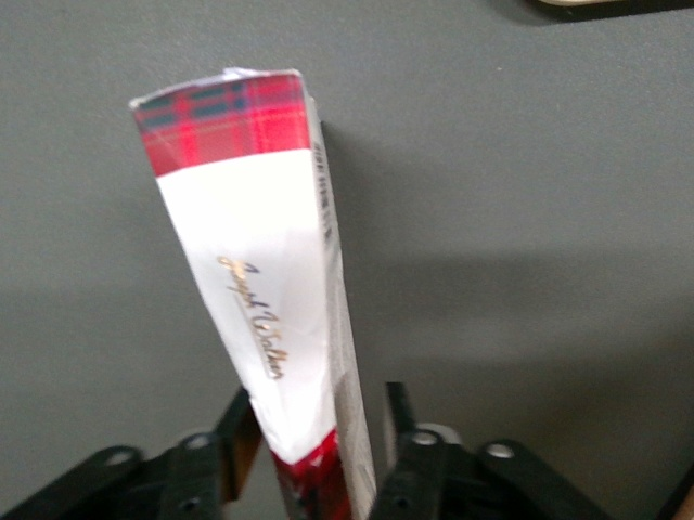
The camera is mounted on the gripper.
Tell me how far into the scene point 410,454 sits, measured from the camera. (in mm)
107 mm
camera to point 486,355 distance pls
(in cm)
21.4 cm
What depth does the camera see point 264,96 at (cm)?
9.2 cm
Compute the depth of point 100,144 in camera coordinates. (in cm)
19.2 cm
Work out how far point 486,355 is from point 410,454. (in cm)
12.0 cm
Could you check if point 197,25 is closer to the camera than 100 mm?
nope
